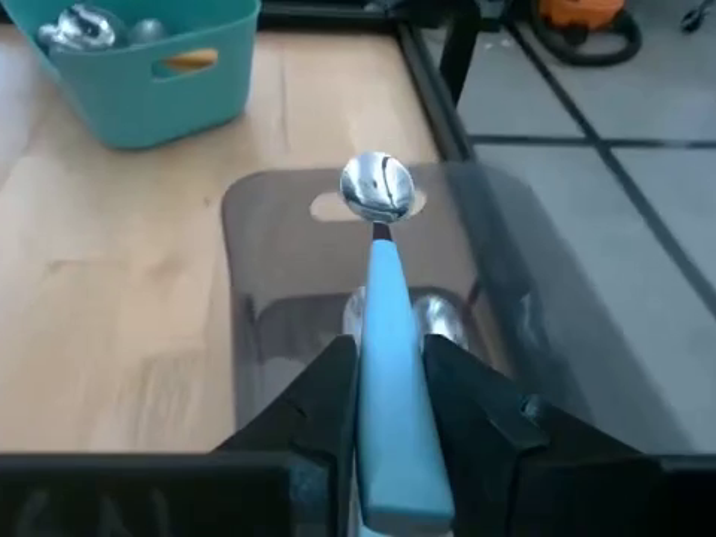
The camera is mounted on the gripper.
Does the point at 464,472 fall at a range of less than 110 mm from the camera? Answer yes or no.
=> Yes
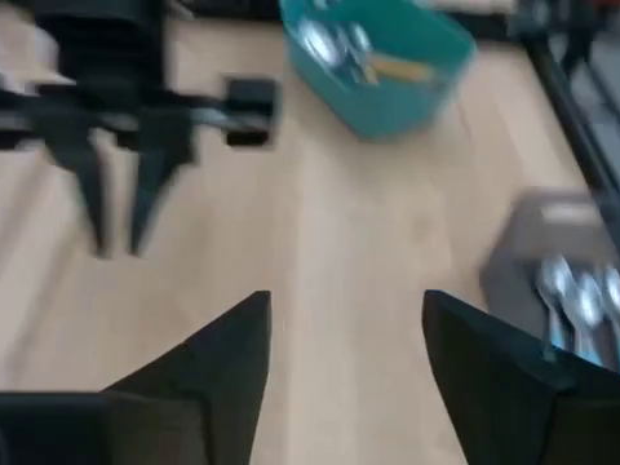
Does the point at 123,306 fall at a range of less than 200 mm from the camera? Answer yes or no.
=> No
